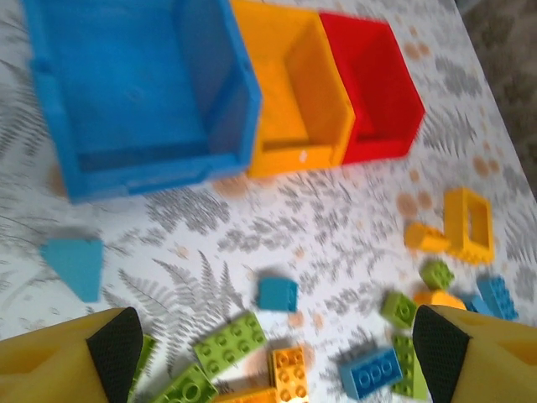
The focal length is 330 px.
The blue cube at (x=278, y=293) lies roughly 22.7 centimetres from the fingertips.
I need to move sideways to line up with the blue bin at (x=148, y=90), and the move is 13.2 centimetres left.
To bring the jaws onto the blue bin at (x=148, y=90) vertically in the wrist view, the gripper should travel 2.8 centimetres up.
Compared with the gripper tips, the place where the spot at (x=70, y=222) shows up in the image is higher.
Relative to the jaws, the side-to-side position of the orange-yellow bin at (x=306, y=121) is 4.1 centimetres right.
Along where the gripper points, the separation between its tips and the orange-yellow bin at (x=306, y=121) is 34.4 centimetres.
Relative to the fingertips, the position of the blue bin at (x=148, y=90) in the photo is higher.
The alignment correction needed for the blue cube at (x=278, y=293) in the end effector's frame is 0.5 centimetres right and 14.4 centimetres down.
